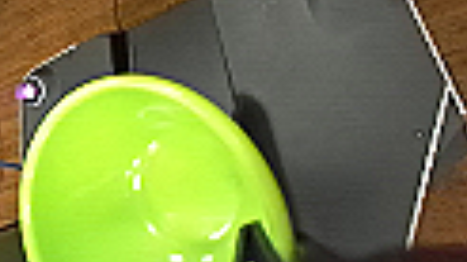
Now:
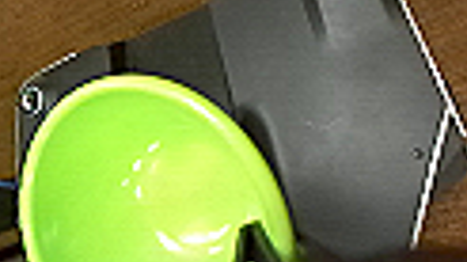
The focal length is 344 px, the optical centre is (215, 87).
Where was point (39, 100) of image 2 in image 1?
[43, 89]
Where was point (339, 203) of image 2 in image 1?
[339, 185]
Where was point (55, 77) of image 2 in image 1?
[55, 69]
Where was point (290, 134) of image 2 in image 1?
[289, 119]
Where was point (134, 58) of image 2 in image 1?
[135, 48]
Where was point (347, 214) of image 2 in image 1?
[346, 196]
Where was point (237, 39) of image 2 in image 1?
[236, 25]
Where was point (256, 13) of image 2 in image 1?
out of view
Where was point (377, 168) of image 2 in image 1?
[376, 151]
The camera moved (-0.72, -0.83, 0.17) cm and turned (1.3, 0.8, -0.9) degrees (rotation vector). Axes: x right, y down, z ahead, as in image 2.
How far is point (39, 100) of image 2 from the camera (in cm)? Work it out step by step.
Match in image 1: (43, 89)
Lens distortion: small
Without the rotation = (43, 89) rotated by (-1.3, -0.8, 0.9) degrees = (37, 94)
Parallax in y = 94 - 100 = -6 px, too small to triangulate
Estimated depth: about 60.6 cm
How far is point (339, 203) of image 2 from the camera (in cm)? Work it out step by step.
Match in image 1: (339, 185)
Lens distortion: small
Without the rotation = (339, 185) rotated by (-1.3, -0.8, 0.9) degrees = (333, 195)
Parallax in y = 195 - 203 = -8 px, too small to triangulate
Estimated depth: about 37.6 cm
